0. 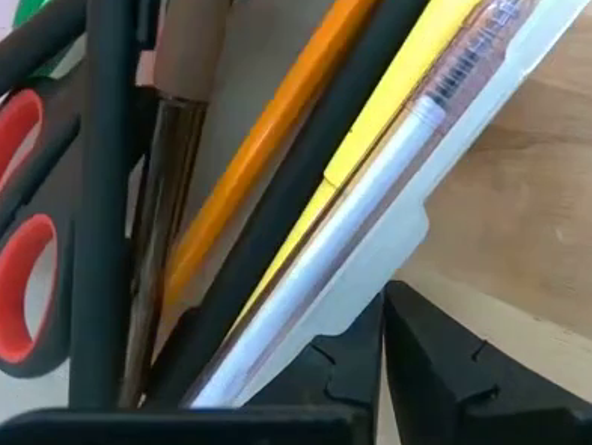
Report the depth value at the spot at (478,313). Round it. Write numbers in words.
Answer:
ten centimetres
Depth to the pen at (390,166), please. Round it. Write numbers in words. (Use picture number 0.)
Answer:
nine centimetres
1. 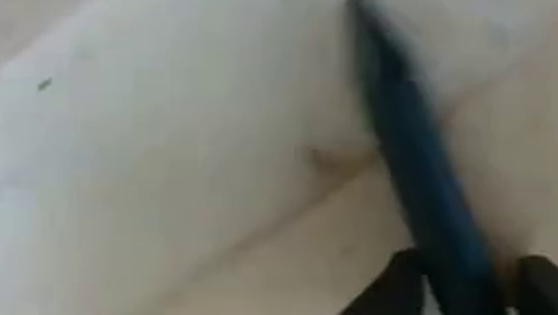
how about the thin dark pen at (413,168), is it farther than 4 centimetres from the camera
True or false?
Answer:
true
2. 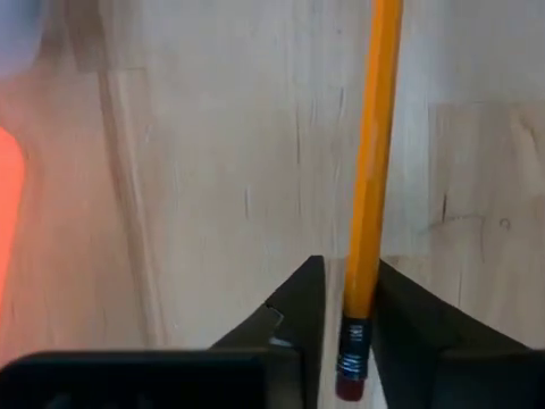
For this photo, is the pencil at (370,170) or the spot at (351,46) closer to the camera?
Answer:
the pencil at (370,170)
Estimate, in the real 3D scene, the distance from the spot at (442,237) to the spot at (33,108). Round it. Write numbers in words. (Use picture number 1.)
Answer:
six centimetres
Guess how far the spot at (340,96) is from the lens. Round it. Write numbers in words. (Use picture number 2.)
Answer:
twelve centimetres
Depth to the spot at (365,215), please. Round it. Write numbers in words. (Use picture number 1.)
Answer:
eight centimetres
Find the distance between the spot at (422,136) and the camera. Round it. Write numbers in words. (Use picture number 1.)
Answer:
eight centimetres
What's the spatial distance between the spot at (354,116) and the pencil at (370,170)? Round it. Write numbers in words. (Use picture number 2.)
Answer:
four centimetres
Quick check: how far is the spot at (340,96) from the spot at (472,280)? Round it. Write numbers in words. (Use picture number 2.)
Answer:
eight centimetres
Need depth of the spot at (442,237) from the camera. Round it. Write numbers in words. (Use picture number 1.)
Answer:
eight centimetres
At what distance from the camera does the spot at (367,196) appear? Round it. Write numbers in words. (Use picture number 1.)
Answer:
eight centimetres
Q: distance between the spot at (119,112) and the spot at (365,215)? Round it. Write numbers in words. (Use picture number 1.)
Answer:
four centimetres
